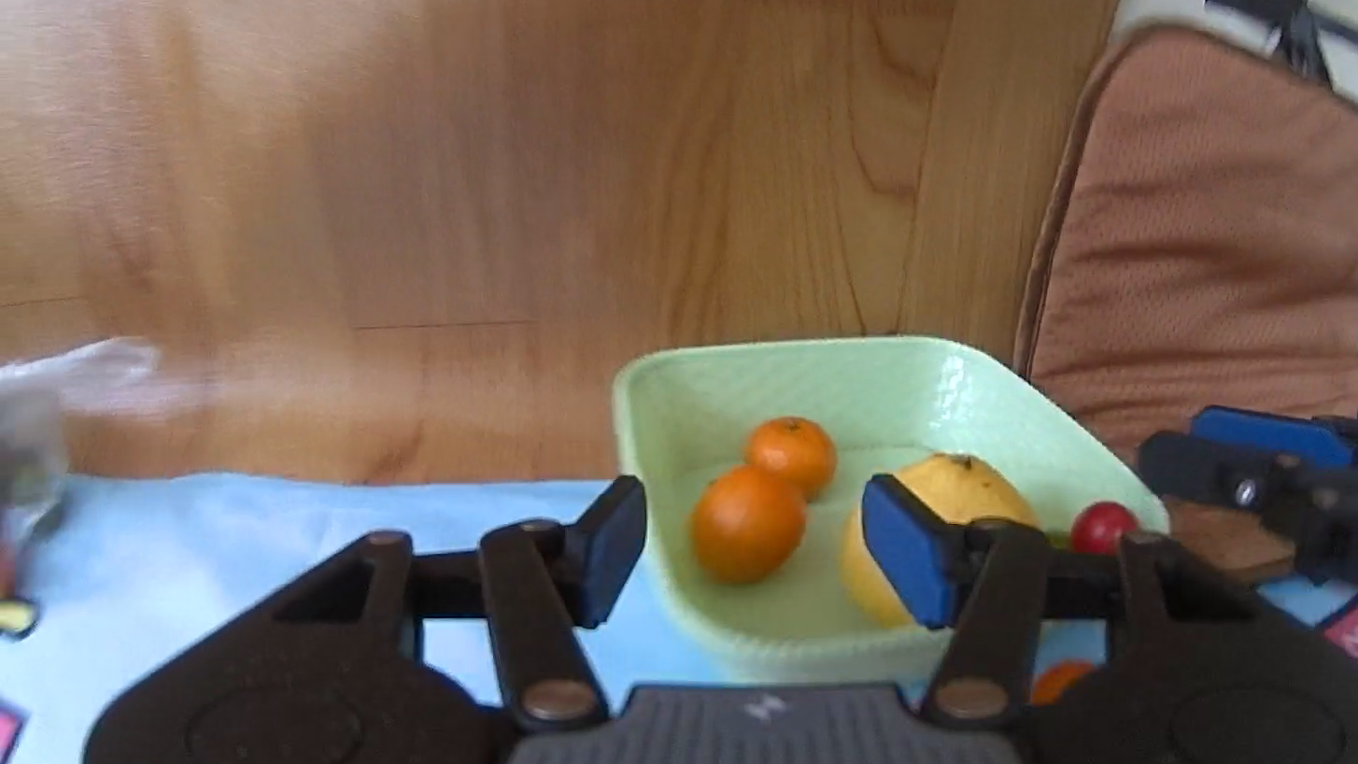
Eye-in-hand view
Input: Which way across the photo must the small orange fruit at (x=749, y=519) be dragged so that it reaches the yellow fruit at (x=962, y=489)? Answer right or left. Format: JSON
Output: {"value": "right"}
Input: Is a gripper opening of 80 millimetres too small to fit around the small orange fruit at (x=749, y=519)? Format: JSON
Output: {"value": false}
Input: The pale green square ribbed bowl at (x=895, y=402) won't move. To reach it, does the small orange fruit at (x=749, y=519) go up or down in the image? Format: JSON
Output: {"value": "up"}
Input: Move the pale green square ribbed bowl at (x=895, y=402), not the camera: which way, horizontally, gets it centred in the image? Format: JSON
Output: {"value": "left"}
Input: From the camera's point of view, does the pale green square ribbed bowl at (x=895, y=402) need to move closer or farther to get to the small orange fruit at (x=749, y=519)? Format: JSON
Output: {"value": "closer"}
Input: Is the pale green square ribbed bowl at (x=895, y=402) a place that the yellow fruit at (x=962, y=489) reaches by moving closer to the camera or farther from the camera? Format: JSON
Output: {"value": "farther"}
